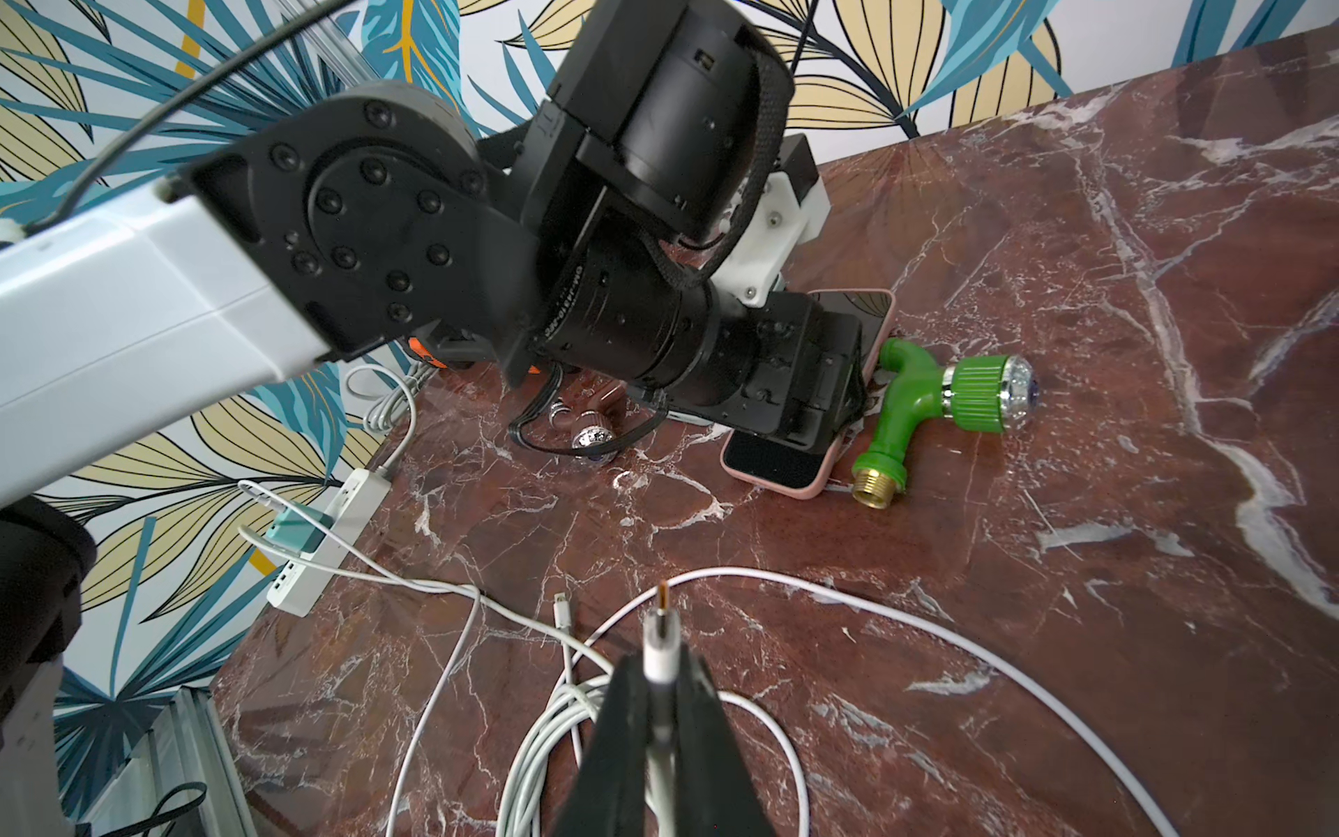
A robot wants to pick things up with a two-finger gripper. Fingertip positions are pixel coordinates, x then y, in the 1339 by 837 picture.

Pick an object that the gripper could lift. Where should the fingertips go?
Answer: [[574, 460], [660, 439]]

